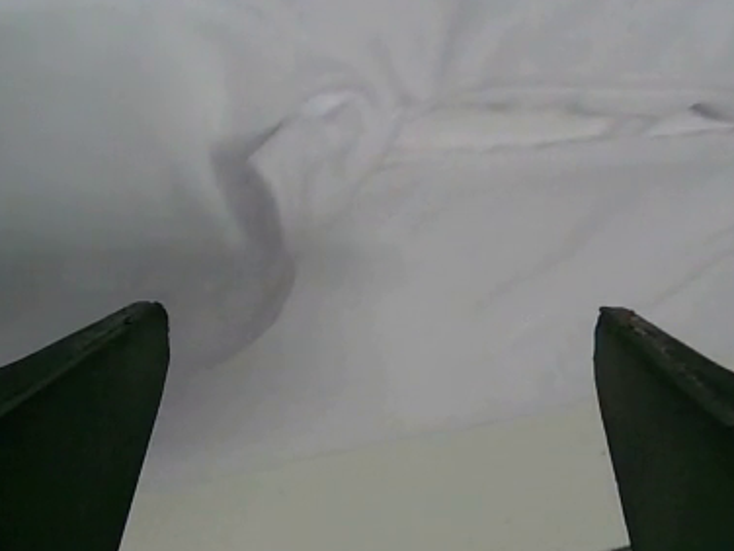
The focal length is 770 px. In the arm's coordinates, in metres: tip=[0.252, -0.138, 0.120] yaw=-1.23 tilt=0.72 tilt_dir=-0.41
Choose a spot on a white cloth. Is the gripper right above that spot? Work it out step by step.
White cloth: pixel (131, 14)
Where the gripper would land: (211, 178)
Offset right in the image ≈ -0.018 m
Offset up in the image ≈ 0.050 m
Image right, in the arm's axes = (cos(yaw), sin(yaw)) = (cos(-1.23), sin(-1.23)) = (0.334, -0.942)
Image up, in the arm's axes = (-sin(yaw), cos(yaw)) = (0.942, 0.334)
Move = offset right * image right + offset up * image up = -0.018 * (0.334, -0.942) + 0.050 * (0.942, 0.334) = (0.041, 0.034) m
Target = tip + move = (0.252, -0.138) + (0.041, 0.034) = (0.293, -0.104) m
Distance to move = sqrt(0.041^2 + 0.034^2) = 0.053 m
Lined up (within 0.02 m)? 0.053 >= 0.02, so no
